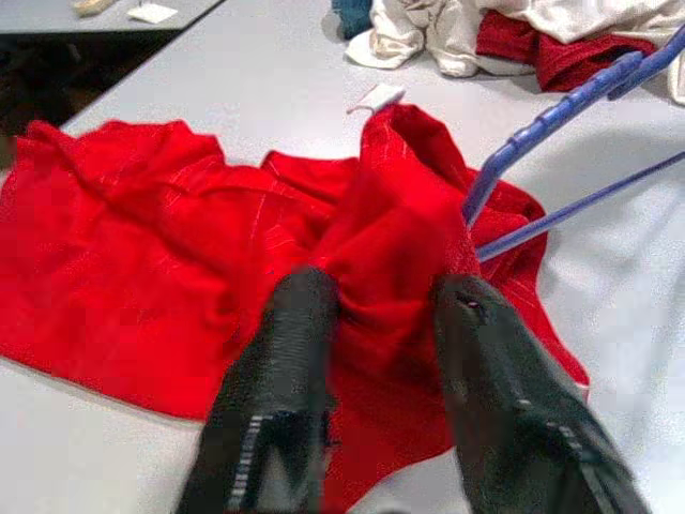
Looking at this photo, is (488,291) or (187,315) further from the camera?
(187,315)

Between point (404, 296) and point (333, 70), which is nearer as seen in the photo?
point (404, 296)

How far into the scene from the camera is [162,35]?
0.66 metres

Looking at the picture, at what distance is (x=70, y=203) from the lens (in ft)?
1.16

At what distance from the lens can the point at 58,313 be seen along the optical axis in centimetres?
29.3

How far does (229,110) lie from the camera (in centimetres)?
46.1

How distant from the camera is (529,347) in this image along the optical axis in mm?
67

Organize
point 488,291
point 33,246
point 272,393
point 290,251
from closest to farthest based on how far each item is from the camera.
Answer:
1. point 272,393
2. point 488,291
3. point 290,251
4. point 33,246

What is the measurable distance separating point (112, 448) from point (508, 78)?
0.46m

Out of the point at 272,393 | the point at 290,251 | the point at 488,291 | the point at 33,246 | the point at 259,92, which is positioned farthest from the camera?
the point at 259,92

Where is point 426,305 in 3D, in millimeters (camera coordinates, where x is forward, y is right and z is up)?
(95, 18, -11)

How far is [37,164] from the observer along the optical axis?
15.56 inches

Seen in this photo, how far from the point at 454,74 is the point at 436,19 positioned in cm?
8.0

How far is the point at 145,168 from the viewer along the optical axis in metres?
0.34

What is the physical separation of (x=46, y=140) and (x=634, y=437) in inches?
20.62

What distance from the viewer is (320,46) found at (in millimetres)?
543

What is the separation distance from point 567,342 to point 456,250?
184 mm

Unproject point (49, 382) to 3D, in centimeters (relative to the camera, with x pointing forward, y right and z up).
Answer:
(26.5, -18.4, -7.9)

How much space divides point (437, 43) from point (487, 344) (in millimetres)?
483

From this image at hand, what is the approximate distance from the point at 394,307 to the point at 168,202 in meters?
0.26

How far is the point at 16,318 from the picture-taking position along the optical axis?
29.6 cm

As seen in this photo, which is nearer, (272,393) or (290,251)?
(272,393)

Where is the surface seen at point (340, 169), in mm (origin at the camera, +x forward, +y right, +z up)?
(344, -5, 69)
